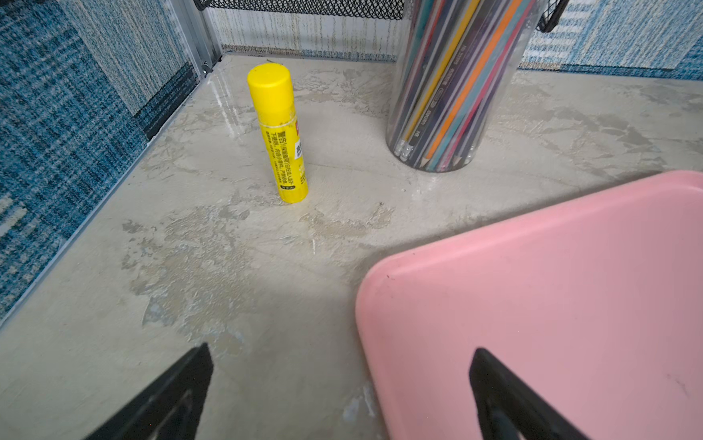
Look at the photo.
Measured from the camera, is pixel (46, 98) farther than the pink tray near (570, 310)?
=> yes
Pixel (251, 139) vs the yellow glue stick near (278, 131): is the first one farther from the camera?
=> yes
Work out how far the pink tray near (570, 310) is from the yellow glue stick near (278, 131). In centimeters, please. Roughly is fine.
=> approx. 20 centimeters
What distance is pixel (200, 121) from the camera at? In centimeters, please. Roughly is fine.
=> approx. 29 centimeters
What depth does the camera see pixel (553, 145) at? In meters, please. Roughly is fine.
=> approx. 0.26 meters
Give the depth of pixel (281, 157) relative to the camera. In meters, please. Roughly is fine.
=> approx. 0.18 meters
